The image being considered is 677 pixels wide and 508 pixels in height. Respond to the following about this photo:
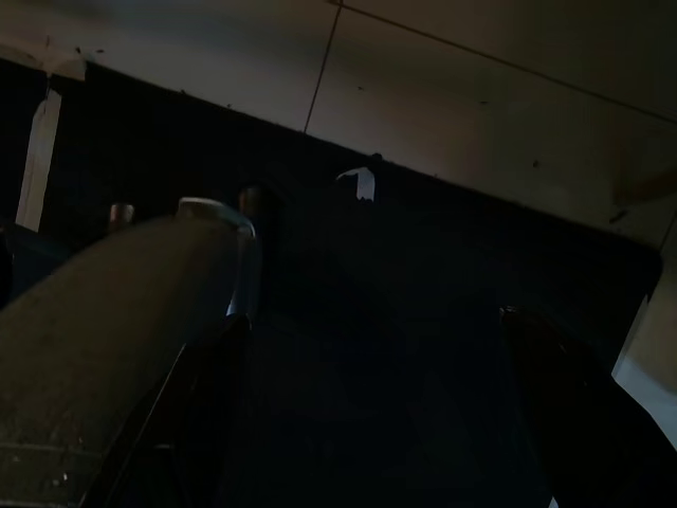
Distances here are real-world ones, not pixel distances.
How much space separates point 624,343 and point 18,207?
915 millimetres

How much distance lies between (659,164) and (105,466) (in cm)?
73.1

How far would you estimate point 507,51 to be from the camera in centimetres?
57.8

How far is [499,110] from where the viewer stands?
0.590 meters

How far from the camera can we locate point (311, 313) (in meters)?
0.635

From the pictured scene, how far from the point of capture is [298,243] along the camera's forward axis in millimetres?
622

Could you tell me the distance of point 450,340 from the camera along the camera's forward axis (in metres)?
0.638

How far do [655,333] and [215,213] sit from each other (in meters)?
0.677

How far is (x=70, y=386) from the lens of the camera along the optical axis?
0.106 metres

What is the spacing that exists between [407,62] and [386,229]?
0.230 m

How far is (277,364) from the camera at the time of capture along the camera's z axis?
0.645 meters

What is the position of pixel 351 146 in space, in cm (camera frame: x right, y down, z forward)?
(1.8, -14.4, 60.3)

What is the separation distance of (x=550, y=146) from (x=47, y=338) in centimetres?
62.9

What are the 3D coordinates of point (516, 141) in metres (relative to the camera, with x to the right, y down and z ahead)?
(0.247, -0.150, 0.594)

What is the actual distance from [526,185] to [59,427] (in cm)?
61.5

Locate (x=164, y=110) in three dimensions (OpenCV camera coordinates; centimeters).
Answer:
(-24.6, -19.5, 60.1)

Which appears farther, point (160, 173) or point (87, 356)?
point (160, 173)

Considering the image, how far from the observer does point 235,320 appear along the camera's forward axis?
10.1cm

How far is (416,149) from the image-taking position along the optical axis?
23.66 inches

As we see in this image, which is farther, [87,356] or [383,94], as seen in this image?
[383,94]
